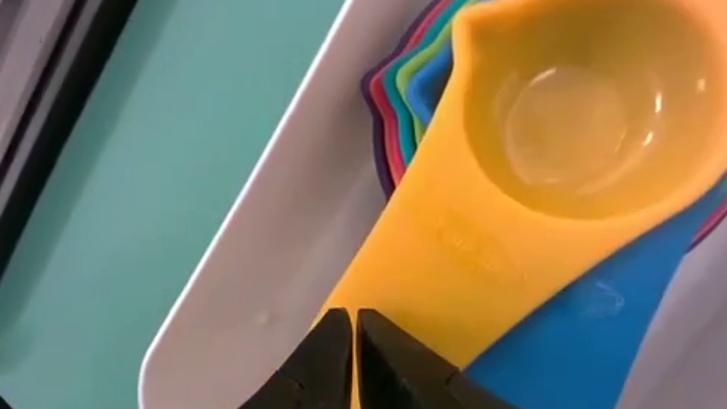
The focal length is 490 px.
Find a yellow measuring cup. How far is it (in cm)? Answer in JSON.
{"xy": [584, 136], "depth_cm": 10.1}
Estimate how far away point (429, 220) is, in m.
0.099
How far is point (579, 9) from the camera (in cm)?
9.2
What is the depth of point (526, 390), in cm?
10.3
